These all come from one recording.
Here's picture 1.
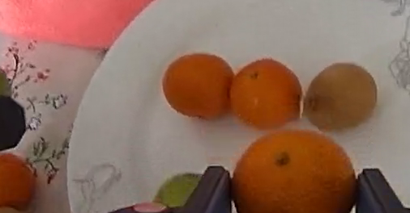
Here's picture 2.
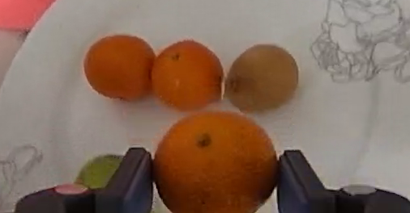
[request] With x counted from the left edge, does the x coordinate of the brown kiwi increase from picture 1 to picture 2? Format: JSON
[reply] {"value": "no"}
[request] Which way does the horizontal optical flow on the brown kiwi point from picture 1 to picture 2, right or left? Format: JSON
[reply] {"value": "left"}
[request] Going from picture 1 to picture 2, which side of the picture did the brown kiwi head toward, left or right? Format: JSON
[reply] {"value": "left"}
